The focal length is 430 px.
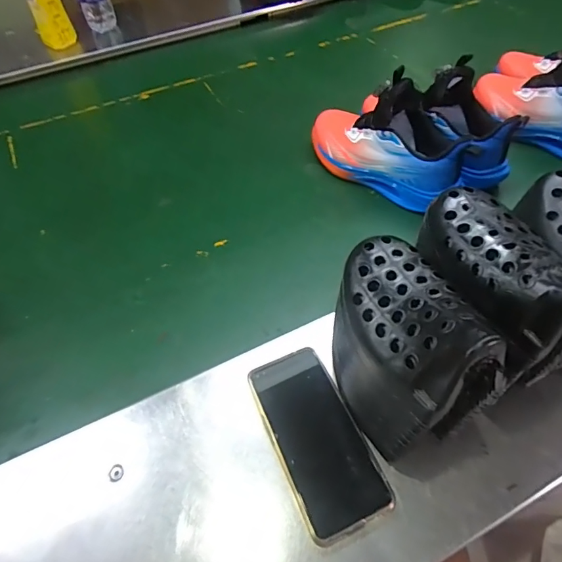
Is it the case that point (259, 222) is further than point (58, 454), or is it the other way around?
point (259, 222)

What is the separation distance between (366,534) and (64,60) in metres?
1.127

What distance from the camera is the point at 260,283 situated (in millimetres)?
578

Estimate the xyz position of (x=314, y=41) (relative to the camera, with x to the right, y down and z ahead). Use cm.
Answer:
(7.8, -55.9, 98.5)

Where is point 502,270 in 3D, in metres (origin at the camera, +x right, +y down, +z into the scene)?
(0.158, -0.008, 0.309)

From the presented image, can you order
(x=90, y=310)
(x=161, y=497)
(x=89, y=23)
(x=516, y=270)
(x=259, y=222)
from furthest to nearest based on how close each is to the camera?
(x=89, y=23) → (x=259, y=222) → (x=90, y=310) → (x=161, y=497) → (x=516, y=270)

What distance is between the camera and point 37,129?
0.811 metres

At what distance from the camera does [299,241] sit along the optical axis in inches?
23.93

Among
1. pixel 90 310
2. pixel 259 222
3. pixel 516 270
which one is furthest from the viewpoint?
pixel 259 222

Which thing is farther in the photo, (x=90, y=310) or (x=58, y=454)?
(x=90, y=310)

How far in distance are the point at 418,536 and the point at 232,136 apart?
648mm

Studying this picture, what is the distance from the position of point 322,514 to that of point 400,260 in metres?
0.215

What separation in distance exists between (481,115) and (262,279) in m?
0.404

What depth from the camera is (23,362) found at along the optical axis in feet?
1.634

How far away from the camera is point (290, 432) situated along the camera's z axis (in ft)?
1.337

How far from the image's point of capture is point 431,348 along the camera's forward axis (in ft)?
0.959

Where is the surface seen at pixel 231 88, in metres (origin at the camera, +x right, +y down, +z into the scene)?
(-0.101, -0.392, 0.867)

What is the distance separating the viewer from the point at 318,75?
2.889 ft

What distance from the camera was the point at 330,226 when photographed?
61.9 centimetres

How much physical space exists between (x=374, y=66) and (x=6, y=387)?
858 millimetres

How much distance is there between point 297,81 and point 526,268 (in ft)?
2.318

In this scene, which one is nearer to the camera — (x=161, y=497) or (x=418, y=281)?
(x=418, y=281)

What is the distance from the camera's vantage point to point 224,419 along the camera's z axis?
41.9 cm
